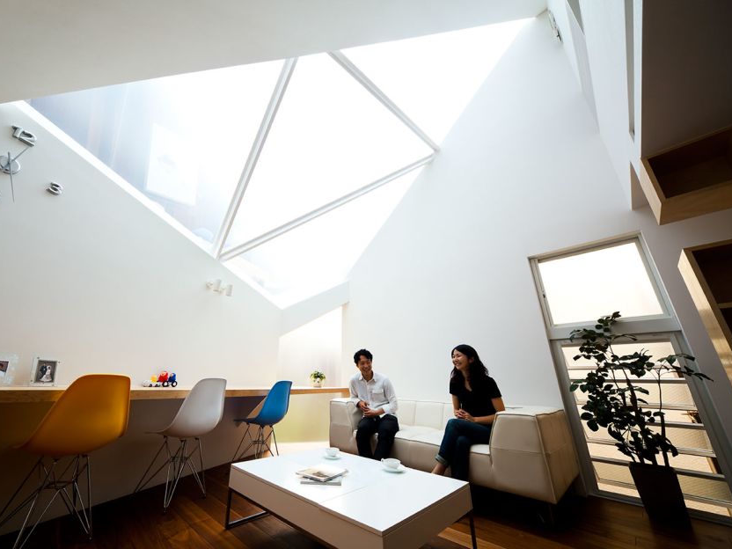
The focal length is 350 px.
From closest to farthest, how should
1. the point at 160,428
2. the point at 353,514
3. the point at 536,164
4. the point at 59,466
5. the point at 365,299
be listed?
the point at 353,514, the point at 59,466, the point at 160,428, the point at 536,164, the point at 365,299

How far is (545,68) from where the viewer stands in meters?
4.02

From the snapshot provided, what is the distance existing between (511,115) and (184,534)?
4.89 meters

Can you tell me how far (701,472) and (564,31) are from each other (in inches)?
150

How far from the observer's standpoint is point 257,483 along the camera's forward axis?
193 centimetres

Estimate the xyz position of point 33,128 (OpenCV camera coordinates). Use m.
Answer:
(-2.68, -1.18, 2.51)

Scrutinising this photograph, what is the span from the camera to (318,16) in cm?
222

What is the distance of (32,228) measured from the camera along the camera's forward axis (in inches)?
96.2

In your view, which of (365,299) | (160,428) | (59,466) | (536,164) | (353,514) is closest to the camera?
(353,514)

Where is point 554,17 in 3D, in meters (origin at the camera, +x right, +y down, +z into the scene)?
(1.88, -2.62, 3.77)

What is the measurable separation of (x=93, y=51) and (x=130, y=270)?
183cm

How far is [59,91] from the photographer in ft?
7.26

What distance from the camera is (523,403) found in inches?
135

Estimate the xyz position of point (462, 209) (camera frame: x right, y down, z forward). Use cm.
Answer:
(113, -78, 437)

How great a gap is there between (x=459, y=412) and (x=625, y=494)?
4.40ft

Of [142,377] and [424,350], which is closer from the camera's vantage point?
[142,377]

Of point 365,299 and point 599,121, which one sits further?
point 365,299

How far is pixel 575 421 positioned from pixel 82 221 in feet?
15.2

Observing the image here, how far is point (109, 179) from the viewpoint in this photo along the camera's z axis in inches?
117

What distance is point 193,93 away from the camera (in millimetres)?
3081

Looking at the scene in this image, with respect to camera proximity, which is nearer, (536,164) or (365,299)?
(536,164)

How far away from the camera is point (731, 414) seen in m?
2.74

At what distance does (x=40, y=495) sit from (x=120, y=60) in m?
2.91
